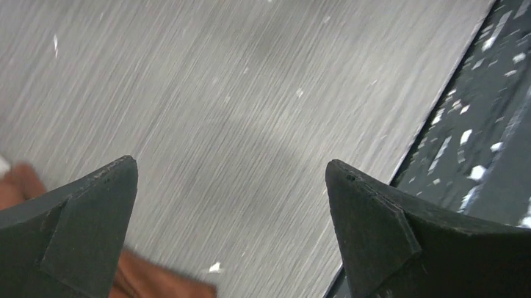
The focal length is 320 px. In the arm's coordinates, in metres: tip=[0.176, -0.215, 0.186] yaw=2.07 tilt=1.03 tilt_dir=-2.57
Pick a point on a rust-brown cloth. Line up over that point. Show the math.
Rust-brown cloth: pixel (143, 281)
Going straight down, the gripper lands at: (253, 167)
Offset right in the image ≈ -0.106 m
Offset up in the image ≈ -0.109 m
Image right, in the arm's axes = (cos(yaw), sin(yaw)) = (cos(2.07), sin(2.07)) = (-0.479, 0.878)
Image up, in the arm's axes = (-sin(yaw), cos(yaw)) = (-0.878, -0.479)
Move = offset right × image right + offset up × image up = -0.106 × (-0.479, 0.878) + (-0.109) × (-0.878, -0.479) = (0.146, -0.041) m
New position = tip + move = (0.176, -0.215) + (0.146, -0.041) = (0.322, -0.256) m
Length of the move = √(0.146² + (-0.041)²) = 0.152 m
Already lined up (within 0.02 m)? 0.152 ≥ 0.02, so no
